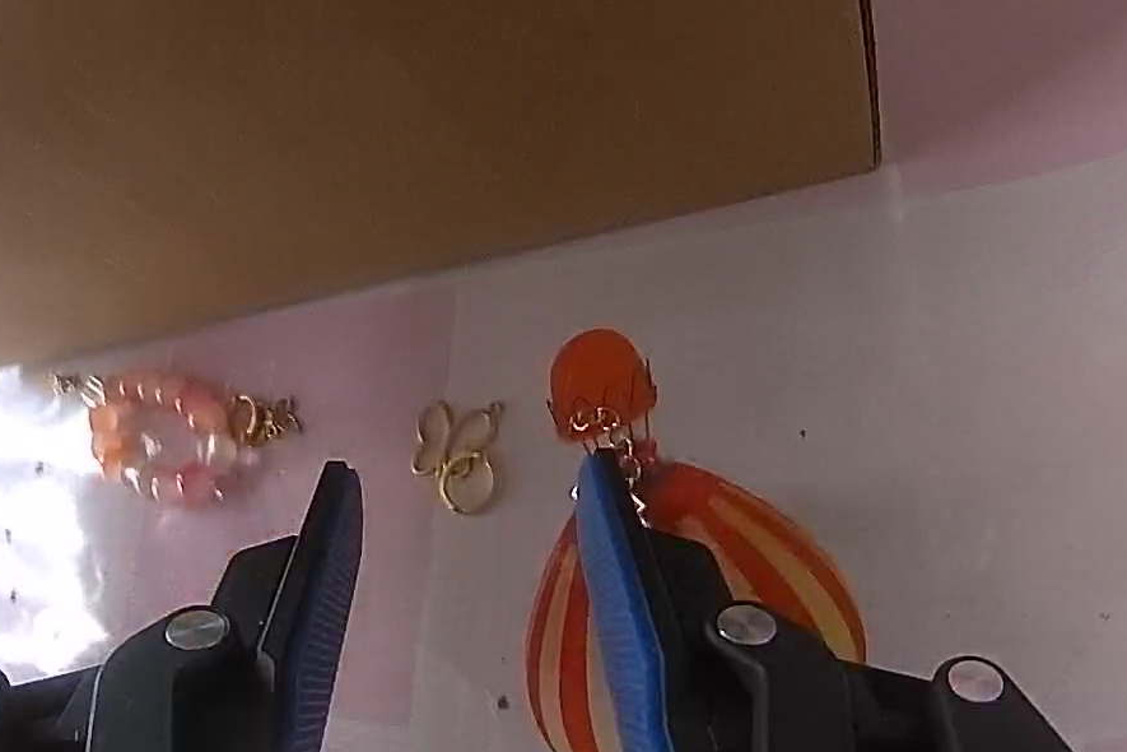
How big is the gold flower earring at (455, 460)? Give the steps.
True size ≈ 2.0 cm
Edges: (452, 510), (459, 412)
Size in the image = √((459 − 452)² + (510 − 412)²) = 98 px
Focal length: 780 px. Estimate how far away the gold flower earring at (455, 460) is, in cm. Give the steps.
Distance from the camera = focal length × true size ÷ size in the image = 780 × 2.0 ÷ 98 = 15.9 cm
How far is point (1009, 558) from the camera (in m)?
0.098
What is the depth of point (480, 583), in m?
0.143
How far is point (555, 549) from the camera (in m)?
0.139
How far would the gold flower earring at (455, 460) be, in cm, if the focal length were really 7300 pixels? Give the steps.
Distance from the camera = focal length × true size ÷ size in the image = 7300 × 2.0 ÷ 98 = 149.0 cm
